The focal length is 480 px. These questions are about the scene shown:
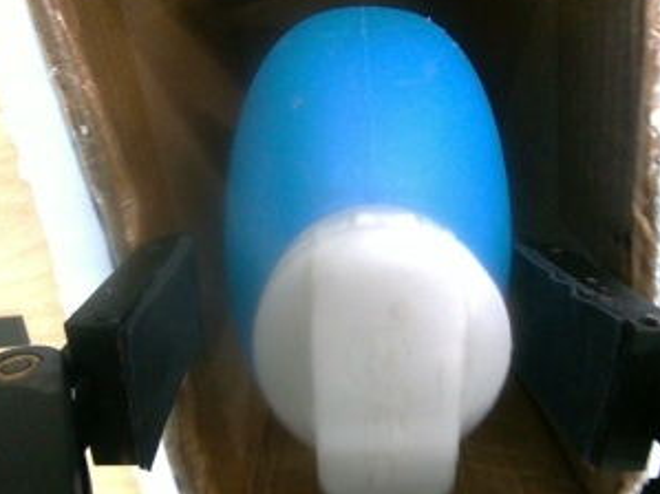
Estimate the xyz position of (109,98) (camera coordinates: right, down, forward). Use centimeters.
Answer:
(-4.2, -2.8, 8.9)

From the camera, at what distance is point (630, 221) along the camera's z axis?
0.087 meters

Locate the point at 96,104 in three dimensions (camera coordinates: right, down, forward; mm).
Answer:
(-42, -26, 84)

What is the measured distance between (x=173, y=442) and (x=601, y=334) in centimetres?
7.6

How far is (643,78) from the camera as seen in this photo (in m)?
0.079

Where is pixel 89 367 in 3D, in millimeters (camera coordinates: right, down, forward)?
(-33, 17, 64)

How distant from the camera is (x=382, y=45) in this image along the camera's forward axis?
0.229ft

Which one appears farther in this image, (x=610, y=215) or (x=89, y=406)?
(x=610, y=215)

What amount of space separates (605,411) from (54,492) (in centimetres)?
7.2

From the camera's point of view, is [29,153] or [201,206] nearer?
[201,206]

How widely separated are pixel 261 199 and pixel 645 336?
0.055m

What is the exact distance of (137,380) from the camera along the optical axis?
6.7cm

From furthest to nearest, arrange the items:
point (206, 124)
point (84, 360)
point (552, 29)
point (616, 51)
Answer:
point (206, 124)
point (552, 29)
point (616, 51)
point (84, 360)

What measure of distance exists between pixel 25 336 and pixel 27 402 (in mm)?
292

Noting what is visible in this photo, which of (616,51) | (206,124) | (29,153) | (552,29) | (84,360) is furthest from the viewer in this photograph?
(29,153)

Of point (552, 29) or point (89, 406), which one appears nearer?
point (89, 406)

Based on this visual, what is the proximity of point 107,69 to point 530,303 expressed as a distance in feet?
0.294

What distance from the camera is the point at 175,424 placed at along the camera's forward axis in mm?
87

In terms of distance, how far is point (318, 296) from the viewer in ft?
0.161

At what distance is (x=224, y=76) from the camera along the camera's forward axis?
17.8 centimetres

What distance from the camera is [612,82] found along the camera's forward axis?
87mm

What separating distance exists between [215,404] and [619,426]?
80mm

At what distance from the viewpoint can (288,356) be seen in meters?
0.052
